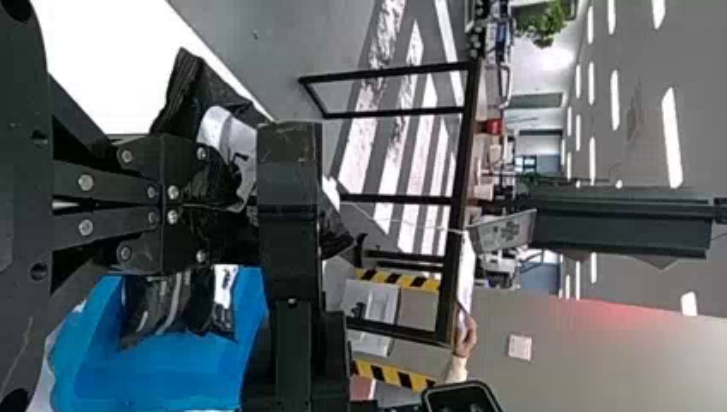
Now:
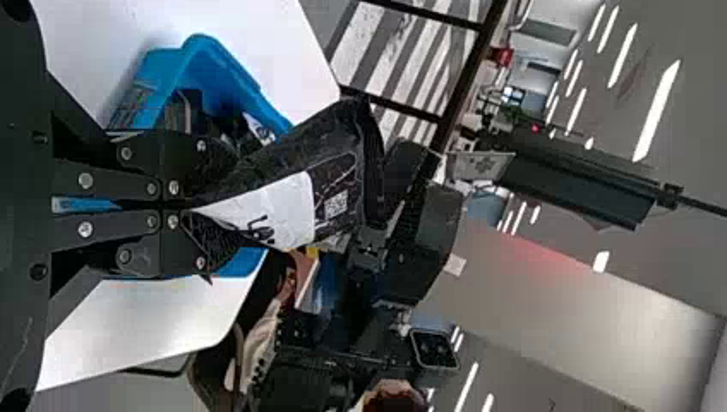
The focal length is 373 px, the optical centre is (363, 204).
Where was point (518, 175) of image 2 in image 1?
[552, 233]
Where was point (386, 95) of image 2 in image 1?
[400, 192]
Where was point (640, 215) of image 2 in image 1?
[703, 239]
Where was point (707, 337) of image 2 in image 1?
out of view
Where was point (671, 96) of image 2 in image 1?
[681, 120]
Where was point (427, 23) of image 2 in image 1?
[420, 120]
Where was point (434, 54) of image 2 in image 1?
[436, 145]
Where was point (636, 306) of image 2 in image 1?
out of view
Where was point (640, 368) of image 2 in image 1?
out of view
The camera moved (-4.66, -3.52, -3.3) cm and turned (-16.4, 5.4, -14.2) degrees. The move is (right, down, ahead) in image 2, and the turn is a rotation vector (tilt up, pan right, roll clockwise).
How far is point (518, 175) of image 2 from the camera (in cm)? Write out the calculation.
In image 1: (552, 233)
Lens distortion: small
Corrected for the turn = (552, 233) rotated by (16.4, -5.4, 14.2) degrees = (511, 167)
Shift in y = 167 − 175 = -8 px, too small to triangulate
Depth ≈ 186.1 cm
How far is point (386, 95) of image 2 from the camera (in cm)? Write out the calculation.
In image 1: (400, 192)
Lens distortion: small
Corrected for the turn = (400, 192) rotated by (16.4, -5.4, 14.2) degrees = (381, 88)
Shift in y = 88 − 95 = -7 px, too small to triangulate
Depth ≈ 369.0 cm
